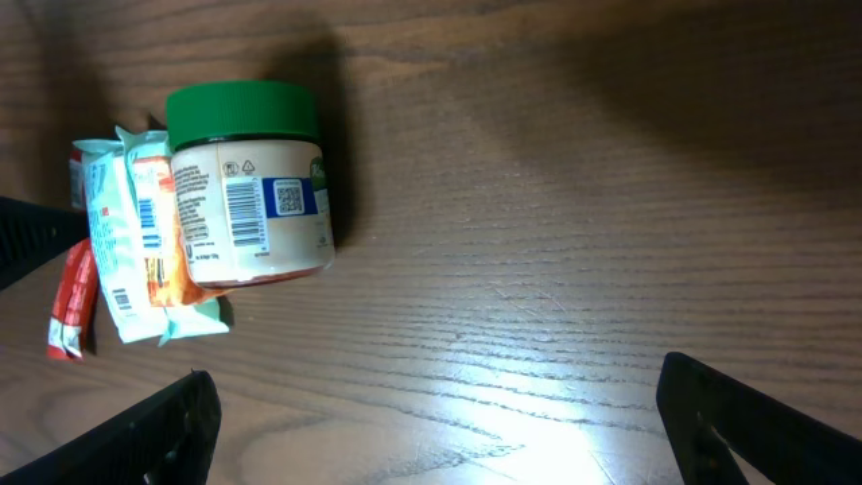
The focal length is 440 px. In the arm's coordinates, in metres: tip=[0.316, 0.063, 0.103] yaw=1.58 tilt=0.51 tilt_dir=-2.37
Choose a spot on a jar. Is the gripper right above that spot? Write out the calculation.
Jar: at (247, 162)
Spot straight below the gripper: (518, 300)
Error right in the picture: about -0.101 m
Error up in the picture: about 0.061 m
Picture right, in the arm's axes = (cos(yaw), sin(yaw)) = (cos(1.58), sin(1.58)) = (-0.009, 1.000)
Picture up, in the arm's axes = (-sin(yaw), cos(yaw)) = (-1.000, -0.009)
Move = error right * picture right + error up * picture up = -0.101 * (-0.009, 1.000) + 0.061 * (-1.000, -0.009) = (-0.060, -0.102) m
Target = tip + move = (0.316, 0.063) + (-0.060, -0.102) = (0.256, -0.039) m
Distance to move = sqrt((-0.060)^2 + (-0.102)^2) = 0.118 m
Lined up (within 0.02 m)? 0.118 >= 0.02, so no
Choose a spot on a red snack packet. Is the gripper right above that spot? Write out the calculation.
Red snack packet: at (78, 283)
Spot straight below the gripper: (518, 300)
Error right in the picture: about -0.297 m
Error up in the picture: about -0.009 m (measured in the arm's xy plane; from this camera angle, the point appears above the landing spot)
Picture right, in the arm's axes = (cos(yaw), sin(yaw)) = (cos(1.58), sin(1.58)) = (-0.009, 1.000)
Picture up, in the arm's axes = (-sin(yaw), cos(yaw)) = (-1.000, -0.009)
Move = error right * picture right + error up * picture up = -0.297 * (-0.009, 1.000) + (-0.009) * (-1.000, -0.009) = (0.012, -0.297) m
Target = tip + move = (0.316, 0.063) + (0.012, -0.297) = (0.328, -0.234) m
Distance to move = sqrt(0.012^2 + (-0.297)^2) = 0.297 m
Lined up (within 0.02 m)? 0.297 >= 0.02, so no
